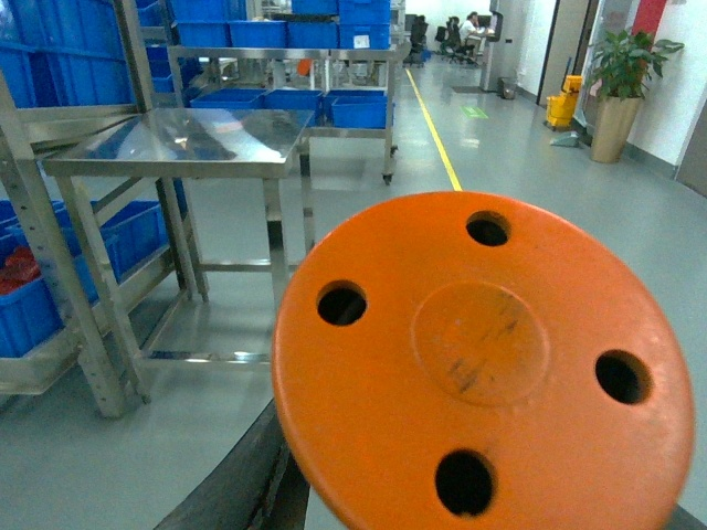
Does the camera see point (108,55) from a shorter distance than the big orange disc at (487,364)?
No.
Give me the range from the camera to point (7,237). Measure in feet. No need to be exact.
5
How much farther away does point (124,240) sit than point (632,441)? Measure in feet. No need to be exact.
5
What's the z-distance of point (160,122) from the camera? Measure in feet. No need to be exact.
4
